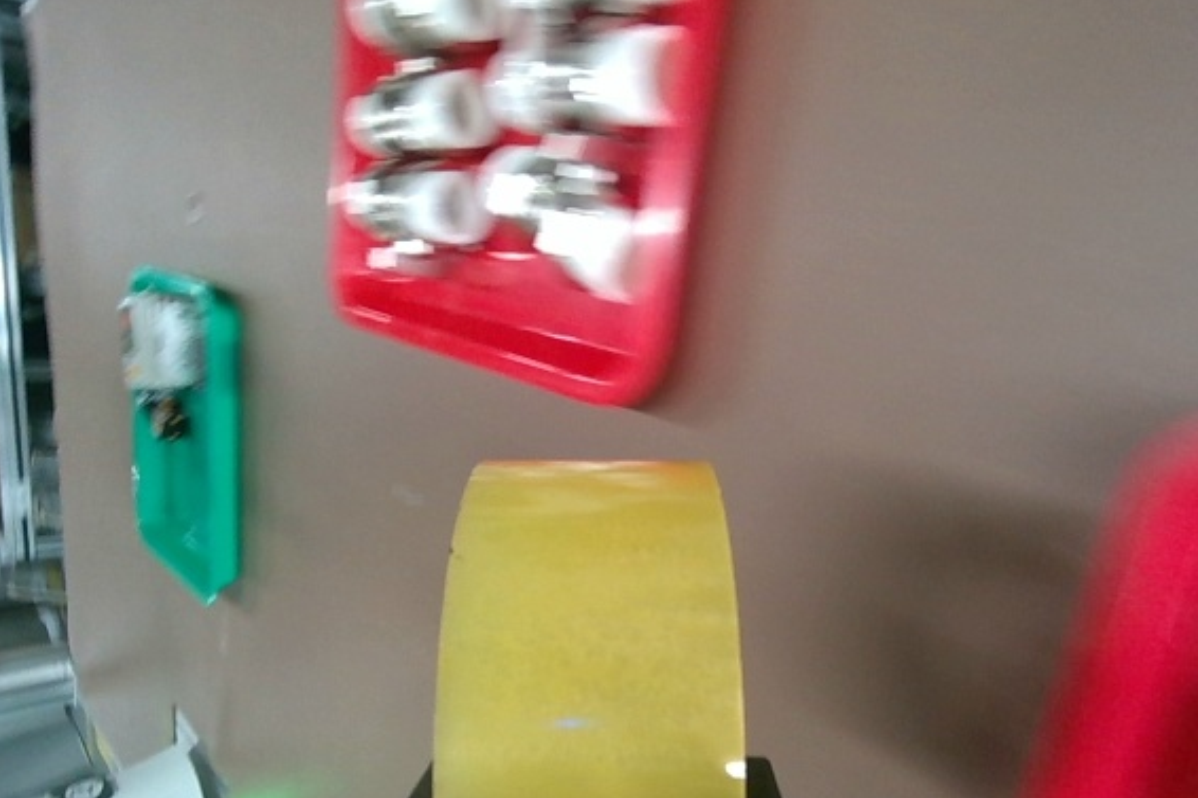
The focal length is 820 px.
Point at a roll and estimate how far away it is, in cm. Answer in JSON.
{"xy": [587, 691], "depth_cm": 13.1}
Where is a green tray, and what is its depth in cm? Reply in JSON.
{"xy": [187, 479], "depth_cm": 94.4}
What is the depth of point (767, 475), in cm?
38.2
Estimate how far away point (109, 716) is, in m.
1.38
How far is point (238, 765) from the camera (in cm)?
94.1
